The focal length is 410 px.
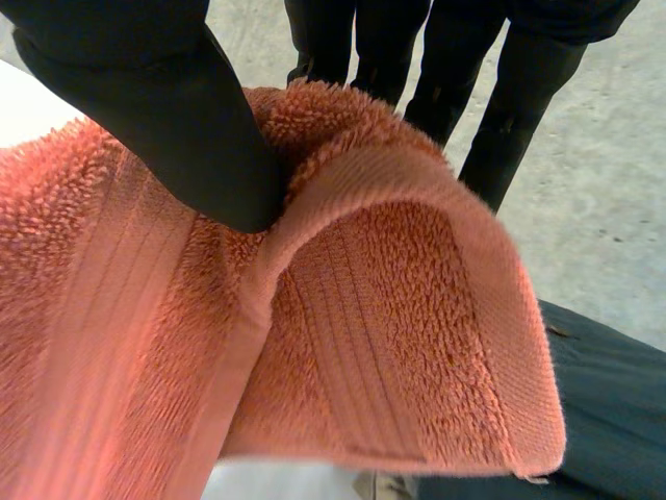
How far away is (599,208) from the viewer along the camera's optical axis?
1.848ft

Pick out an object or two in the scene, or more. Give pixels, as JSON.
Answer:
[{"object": "dark cloth", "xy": [614, 418]}]

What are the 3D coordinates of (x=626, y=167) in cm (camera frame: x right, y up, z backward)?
(39.4, 10.5, -53.7)

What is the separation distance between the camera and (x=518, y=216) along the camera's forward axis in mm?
613

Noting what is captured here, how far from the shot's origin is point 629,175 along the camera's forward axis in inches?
21.19

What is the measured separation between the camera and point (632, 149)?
529 mm

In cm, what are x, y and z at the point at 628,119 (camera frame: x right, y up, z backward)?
(38.5, 16.4, -52.3)

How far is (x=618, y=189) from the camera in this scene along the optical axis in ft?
1.797

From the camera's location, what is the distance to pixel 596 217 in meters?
0.568

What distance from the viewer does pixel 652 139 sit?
1.698ft

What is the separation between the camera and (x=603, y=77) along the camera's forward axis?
0.522m
